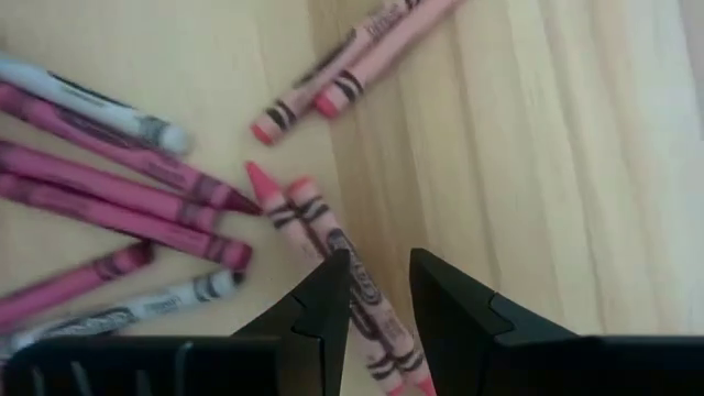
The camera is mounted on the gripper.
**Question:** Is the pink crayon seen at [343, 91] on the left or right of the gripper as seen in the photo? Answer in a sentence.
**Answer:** In the photo, the pink crayon seen at [343, 91] is found to the left of the gripper.

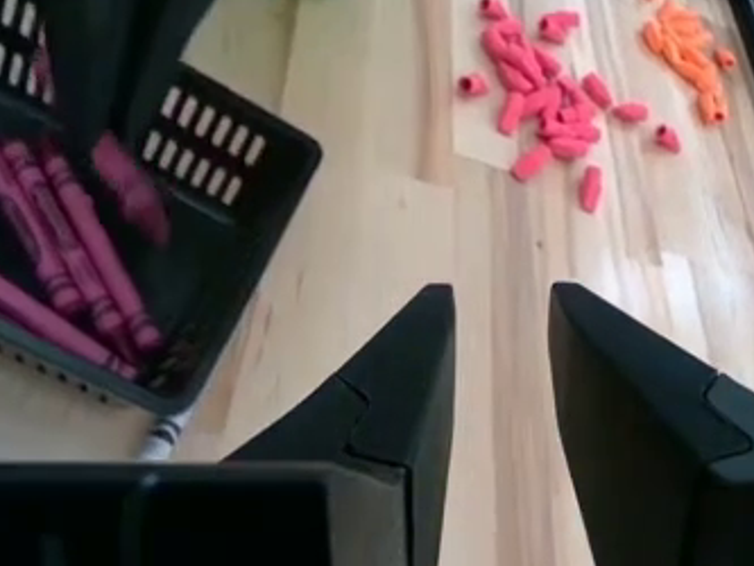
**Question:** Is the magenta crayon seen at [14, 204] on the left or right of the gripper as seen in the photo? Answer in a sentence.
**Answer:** In the photo, the magenta crayon seen at [14, 204] is found to the left of the gripper.

